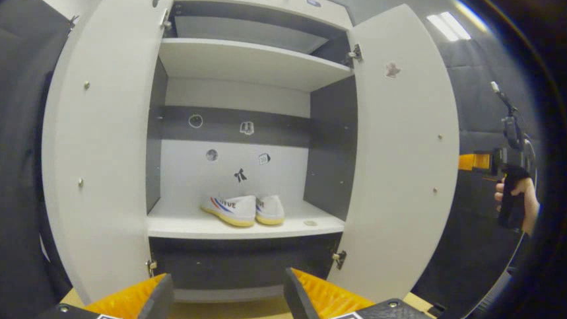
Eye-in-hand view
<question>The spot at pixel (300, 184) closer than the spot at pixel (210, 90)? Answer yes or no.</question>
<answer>No.</answer>
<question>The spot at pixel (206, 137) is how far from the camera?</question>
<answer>63 cm.</answer>
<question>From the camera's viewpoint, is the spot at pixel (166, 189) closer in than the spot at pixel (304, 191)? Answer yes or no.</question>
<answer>Yes.</answer>
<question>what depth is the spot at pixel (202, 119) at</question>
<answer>63 cm.</answer>
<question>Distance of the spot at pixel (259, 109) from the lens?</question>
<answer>69 cm.</answer>
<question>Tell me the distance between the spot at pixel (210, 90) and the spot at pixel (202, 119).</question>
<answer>12 cm.</answer>
